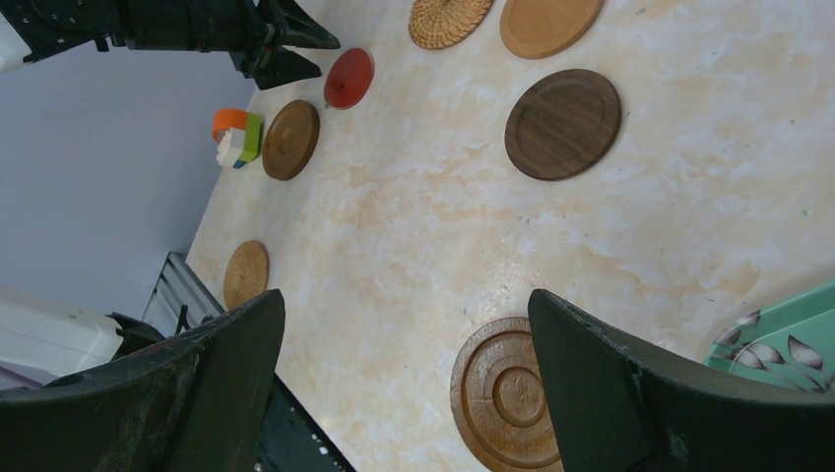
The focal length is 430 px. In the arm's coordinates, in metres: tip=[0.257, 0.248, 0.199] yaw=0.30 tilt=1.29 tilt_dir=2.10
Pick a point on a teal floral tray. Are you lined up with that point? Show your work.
Teal floral tray: pixel (775, 348)
Where the gripper would land if lowered vertically: (578, 343)
Gap right in the image: about 0.103 m
Gap up in the image: about -0.009 m
Image right, in the arm's axes = (cos(yaw), sin(yaw)) = (cos(0.30), sin(0.30)) = (0.955, 0.296)
Image up, in the arm's axes = (-sin(yaw), cos(yaw)) = (-0.296, 0.955)
Move = gap right * image right + gap up * image up = 0.103 * (0.955, 0.296) + (-0.009) * (-0.296, 0.955) = (0.101, 0.022) m
Target = tip + move = (0.257, 0.248) + (0.101, 0.022) = (0.358, 0.270) m
Length of the move = sqrt(0.101^2 + 0.022^2) = 0.103 m
Lined up (within 0.02 m)? 0.103 >= 0.02, so no
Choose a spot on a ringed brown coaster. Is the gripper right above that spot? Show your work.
Ringed brown coaster: pixel (563, 122)
Where the gripper would land if lowered vertically: (578, 343)
Gap right in the image: about 0.013 m (measured in the arm's xy plane; from this camera angle, the point appears left of the landing spot)
Gap up in the image: about 0.163 m
Image right, in the arm's axes = (cos(yaw), sin(yaw)) = (cos(0.30), sin(0.30)) = (0.955, 0.296)
Image up, in the arm's axes = (-sin(yaw), cos(yaw)) = (-0.296, 0.955)
Move = gap right * image right + gap up * image up = 0.013 * (0.955, 0.296) + 0.163 * (-0.296, 0.955) = (-0.036, 0.160) m
Target = tip + move = (0.257, 0.248) + (-0.036, 0.160) = (0.221, 0.408) m
Length of the move = sqrt((-0.036)^2 + 0.160^2) = 0.164 m
Lined up (within 0.02 m)? 0.164 >= 0.02, so no
